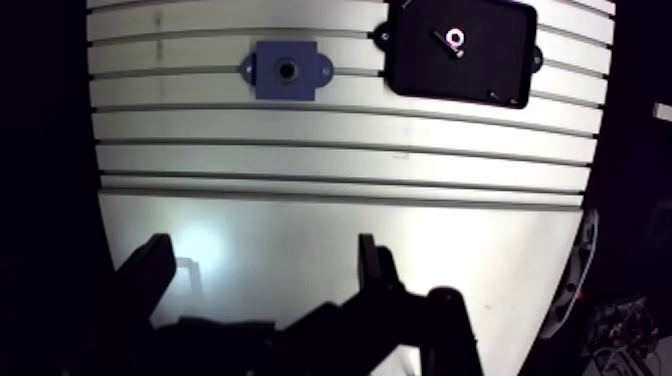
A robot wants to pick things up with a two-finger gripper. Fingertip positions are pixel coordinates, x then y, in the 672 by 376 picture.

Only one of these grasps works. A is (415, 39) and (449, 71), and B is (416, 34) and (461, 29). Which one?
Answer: B

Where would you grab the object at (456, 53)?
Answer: [[431, 24], [462, 60]]

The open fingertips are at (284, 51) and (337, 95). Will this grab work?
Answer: No

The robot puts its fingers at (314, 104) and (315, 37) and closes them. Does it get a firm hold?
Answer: Yes

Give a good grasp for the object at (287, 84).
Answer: [[294, 104], [297, 35]]

